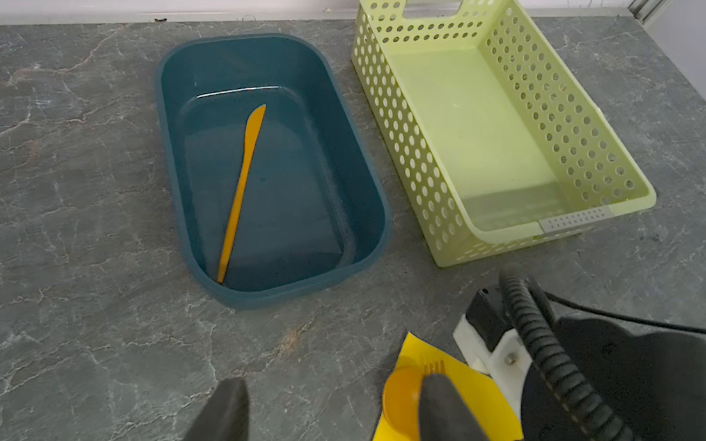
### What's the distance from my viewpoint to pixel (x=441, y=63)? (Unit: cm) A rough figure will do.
55 centimetres

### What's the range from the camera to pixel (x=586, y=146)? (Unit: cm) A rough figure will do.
48 centimetres

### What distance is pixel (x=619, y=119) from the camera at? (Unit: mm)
598 millimetres

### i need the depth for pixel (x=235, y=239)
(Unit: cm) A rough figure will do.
38 centimetres

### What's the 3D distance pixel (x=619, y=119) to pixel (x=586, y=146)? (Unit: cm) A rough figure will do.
17 centimetres

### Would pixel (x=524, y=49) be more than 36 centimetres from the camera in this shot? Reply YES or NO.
YES

